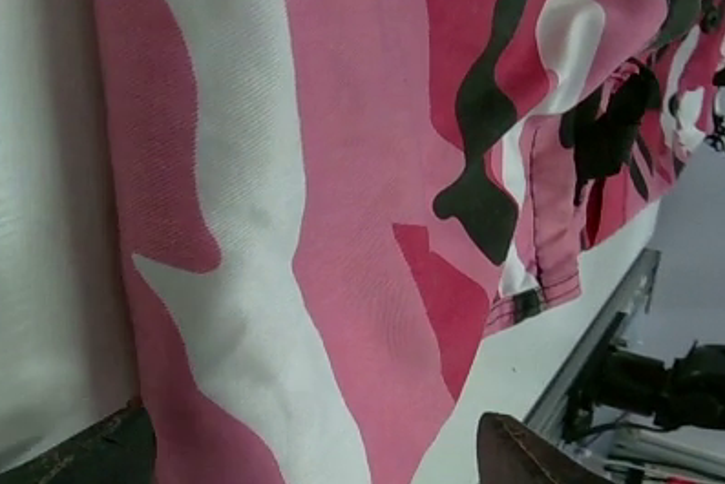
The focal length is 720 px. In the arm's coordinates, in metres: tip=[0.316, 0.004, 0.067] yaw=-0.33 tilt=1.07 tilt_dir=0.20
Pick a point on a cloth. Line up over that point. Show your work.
Cloth: pixel (346, 84)
Going straight down, the gripper lands at: (259, 410)
Gap right in the picture: about 0.033 m
Gap up in the picture: about 0.065 m
Picture right, in the arm's axes = (cos(yaw), sin(yaw)) = (cos(-0.33), sin(-0.33)) = (0.946, -0.324)
Picture up, in the arm's axes = (-sin(yaw), cos(yaw)) = (0.324, 0.946)
Move = gap right * picture right + gap up * picture up = 0.033 * (0.946, -0.324) + 0.065 * (0.324, 0.946) = (0.052, 0.051) m
Goal = tip + move = (0.316, 0.004) + (0.052, 0.051) = (0.368, 0.055) m
Length of the move = sqrt(0.052^2 + 0.051^2) = 0.073 m
Lined up already (within 0.02 m)? 0.073 >= 0.02, so no
